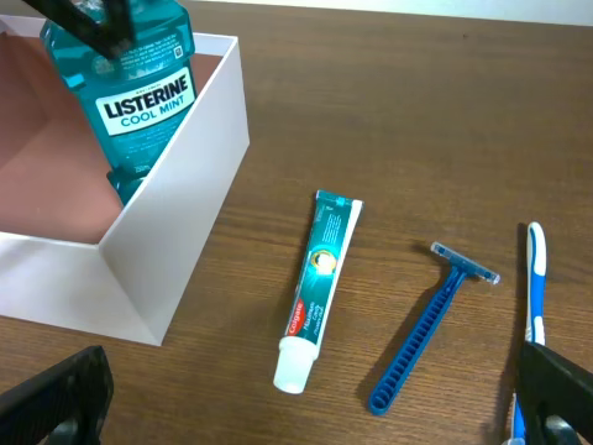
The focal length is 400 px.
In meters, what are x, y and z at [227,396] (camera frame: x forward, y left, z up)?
(0.211, 0.036, -0.091)

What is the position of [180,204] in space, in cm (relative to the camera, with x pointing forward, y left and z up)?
(22.7, 6.5, 1.0)

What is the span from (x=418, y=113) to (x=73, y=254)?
1.065ft

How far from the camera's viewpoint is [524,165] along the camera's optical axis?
1.093 ft

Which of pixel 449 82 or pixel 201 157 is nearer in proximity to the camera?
pixel 201 157

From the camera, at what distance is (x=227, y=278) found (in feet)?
0.849

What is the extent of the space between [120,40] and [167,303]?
0.452 feet

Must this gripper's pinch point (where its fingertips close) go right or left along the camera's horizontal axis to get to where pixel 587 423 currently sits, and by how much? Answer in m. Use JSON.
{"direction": "right", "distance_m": 0.046}

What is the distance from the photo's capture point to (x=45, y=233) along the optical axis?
283mm

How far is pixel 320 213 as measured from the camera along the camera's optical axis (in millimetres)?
280

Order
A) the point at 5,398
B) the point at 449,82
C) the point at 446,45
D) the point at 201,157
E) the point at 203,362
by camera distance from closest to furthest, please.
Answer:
1. the point at 5,398
2. the point at 203,362
3. the point at 201,157
4. the point at 449,82
5. the point at 446,45

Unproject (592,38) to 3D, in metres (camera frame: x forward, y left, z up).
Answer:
(0.497, -0.376, 0.233)

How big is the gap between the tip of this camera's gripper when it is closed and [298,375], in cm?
11.5

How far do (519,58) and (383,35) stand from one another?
163 millimetres

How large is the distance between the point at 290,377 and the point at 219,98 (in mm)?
174

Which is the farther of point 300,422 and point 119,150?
point 119,150

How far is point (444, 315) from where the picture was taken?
24.0 centimetres

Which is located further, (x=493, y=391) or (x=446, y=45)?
(x=446, y=45)

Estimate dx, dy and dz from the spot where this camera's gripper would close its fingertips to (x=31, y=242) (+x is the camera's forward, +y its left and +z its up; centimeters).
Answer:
(7.1, 11.1, 2.6)

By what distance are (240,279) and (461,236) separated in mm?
157

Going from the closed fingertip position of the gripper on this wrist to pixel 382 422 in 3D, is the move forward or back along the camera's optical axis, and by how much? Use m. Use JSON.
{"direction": "forward", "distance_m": 0.107}

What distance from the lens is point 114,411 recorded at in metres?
0.206

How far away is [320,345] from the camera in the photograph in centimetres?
22.9

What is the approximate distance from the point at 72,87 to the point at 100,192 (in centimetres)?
11.3

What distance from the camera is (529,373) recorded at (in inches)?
3.22

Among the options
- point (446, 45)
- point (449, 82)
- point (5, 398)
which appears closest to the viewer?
point (5, 398)

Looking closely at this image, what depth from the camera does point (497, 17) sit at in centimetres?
53.3
